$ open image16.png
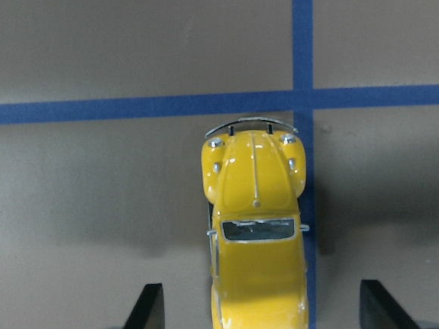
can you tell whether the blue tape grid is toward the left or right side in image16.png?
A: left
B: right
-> B
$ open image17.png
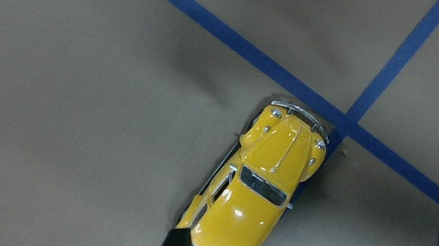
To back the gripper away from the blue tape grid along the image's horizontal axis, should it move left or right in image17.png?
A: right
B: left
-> B
